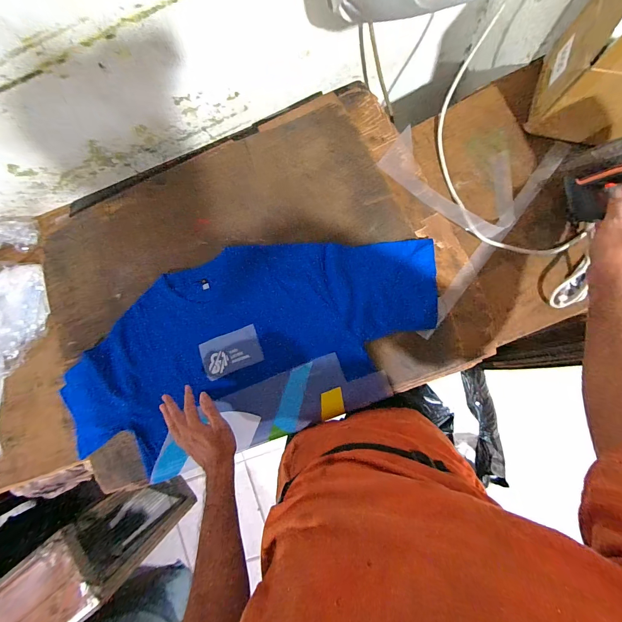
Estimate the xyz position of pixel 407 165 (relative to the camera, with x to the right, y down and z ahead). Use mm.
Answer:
(189, -288, 611)

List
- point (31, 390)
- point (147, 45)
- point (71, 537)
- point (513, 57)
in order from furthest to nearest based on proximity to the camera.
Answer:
point (71, 537) → point (31, 390) → point (513, 57) → point (147, 45)

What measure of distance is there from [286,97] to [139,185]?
390mm

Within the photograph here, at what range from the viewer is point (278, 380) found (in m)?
0.61

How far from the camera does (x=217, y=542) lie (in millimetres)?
426

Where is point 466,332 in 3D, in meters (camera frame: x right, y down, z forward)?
(0.283, 0.040, 0.570)

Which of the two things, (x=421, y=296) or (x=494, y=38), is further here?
(x=494, y=38)

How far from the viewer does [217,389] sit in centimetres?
62.0

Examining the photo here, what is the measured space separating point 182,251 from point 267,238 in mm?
187

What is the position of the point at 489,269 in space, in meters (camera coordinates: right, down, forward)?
(0.328, -0.077, 0.575)

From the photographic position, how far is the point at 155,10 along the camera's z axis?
1.477 feet

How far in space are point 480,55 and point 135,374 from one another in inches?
40.96

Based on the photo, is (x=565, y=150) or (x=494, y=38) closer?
(x=565, y=150)

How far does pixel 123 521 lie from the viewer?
1.21m

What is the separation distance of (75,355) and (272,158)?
0.60 meters

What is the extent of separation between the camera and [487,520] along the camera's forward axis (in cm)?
24.8

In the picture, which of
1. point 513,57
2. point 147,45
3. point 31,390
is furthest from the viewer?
point 31,390

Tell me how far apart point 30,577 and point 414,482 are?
1239mm

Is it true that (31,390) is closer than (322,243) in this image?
No

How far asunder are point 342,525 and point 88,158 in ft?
2.74

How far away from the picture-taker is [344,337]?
59.8 cm

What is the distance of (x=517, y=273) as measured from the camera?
0.57 meters

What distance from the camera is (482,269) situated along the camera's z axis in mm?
576
